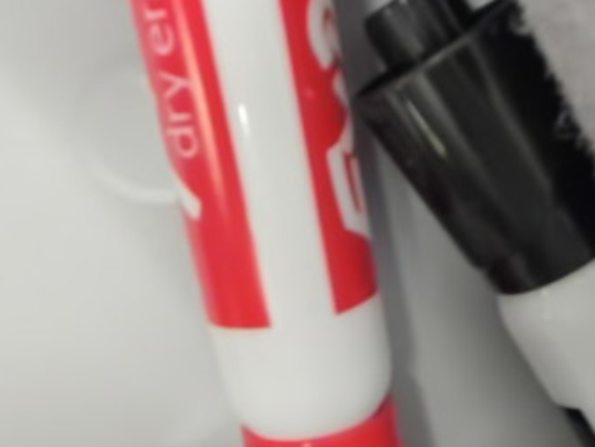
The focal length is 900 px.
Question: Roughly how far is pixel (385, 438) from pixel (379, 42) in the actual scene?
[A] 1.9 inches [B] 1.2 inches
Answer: A

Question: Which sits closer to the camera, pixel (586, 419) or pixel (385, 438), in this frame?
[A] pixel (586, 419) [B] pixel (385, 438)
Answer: A

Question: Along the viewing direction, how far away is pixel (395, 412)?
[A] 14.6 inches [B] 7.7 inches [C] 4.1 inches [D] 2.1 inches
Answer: C

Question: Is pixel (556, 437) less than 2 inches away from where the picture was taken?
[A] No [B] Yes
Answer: A

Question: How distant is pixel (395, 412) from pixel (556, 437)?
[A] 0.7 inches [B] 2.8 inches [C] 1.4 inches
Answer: A

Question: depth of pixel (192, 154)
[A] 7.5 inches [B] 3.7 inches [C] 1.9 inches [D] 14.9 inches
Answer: B

